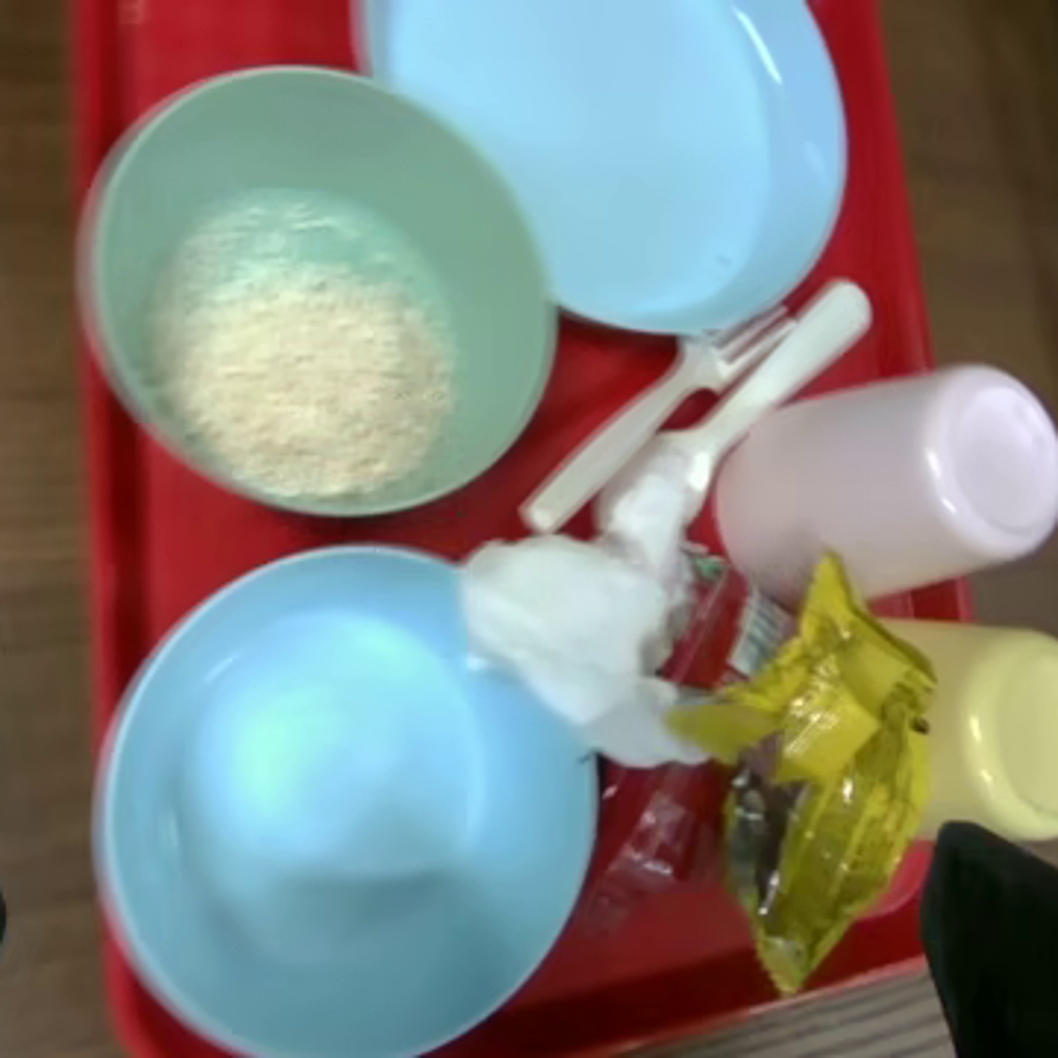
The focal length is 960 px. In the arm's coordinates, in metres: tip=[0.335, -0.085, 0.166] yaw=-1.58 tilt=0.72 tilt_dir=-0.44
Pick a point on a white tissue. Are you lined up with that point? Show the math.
White tissue: at (568, 603)
Spot straight below the gripper: (241, 770)
Offset right in the image ≈ 0.070 m
Offset up in the image ≈ 0.042 m
Image right, in the arm's axes = (cos(yaw), sin(yaw)) = (cos(-1.58), sin(-1.58)) = (-0.009, -1.000)
Image up, in the arm's axes = (-sin(yaw), cos(yaw)) = (1.000, -0.009)
Move = offset right * image right + offset up * image up = 0.070 * (-0.009, -1.000) + 0.042 * (1.000, -0.009) = (0.041, -0.070) m
Goal = tip + move = (0.335, -0.085) + (0.041, -0.070) = (0.376, -0.155) m
Length of the move = sqrt(0.041^2 + (-0.070)^2) = 0.081 m
Lined up (within 0.02 m)? 0.081 >= 0.02, so no
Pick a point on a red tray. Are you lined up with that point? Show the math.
Red tray: at (648, 983)
Spot straight below the gripper: (241, 770)
Offset right in the image ≈ 0.128 m
Offset up in the image ≈ -0.067 m
Image right, in the arm's axes = (cos(yaw), sin(yaw)) = (cos(-1.58), sin(-1.58)) = (-0.009, -1.000)
Image up, in the arm's axes = (-sin(yaw), cos(yaw)) = (1.000, -0.009)
Move = offset right * image right + offset up * image up = 0.128 * (-0.009, -1.000) + (-0.067) * (1.000, -0.009) = (-0.068, -0.127) m
Goal = tip + move = (0.335, -0.085) + (-0.068, -0.127) = (0.267, -0.212) m
Length of the move = sqrt((-0.068)^2 + (-0.127)^2) = 0.144 m
Lined up (within 0.02 m)? 0.144 >= 0.02, so no
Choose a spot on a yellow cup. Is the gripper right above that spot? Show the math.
Yellow cup: at (1018, 706)
Spot straight below the gripper: (241, 770)
Offset right in the image ≈ 0.194 m
Offset up in the image ≈ 0.018 m
Image right, in the arm's axes = (cos(yaw), sin(yaw)) = (cos(-1.58), sin(-1.58)) = (-0.009, -1.000)
Image up, in the arm's axes = (-sin(yaw), cos(yaw)) = (1.000, -0.009)
Move = offset right * image right + offset up * image up = 0.194 * (-0.009, -1.000) + 0.018 * (1.000, -0.009) = (0.016, -0.194) m
Goal = tip + move = (0.335, -0.085) + (0.016, -0.194) = (0.351, -0.279) m
Length of the move = sqrt(0.016^2 + (-0.194)^2) = 0.195 m
Lined up (within 0.02 m)? 0.195 >= 0.02, so no
